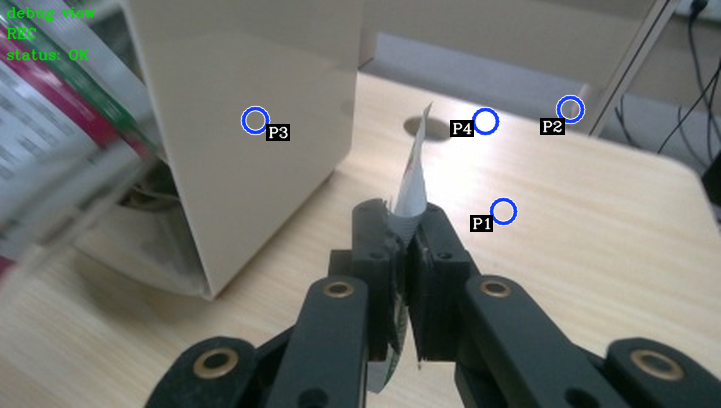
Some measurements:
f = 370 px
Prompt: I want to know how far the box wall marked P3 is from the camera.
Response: 164 mm

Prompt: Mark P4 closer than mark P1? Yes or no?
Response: No

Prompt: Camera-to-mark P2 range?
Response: 1818 mm

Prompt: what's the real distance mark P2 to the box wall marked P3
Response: 2031 mm

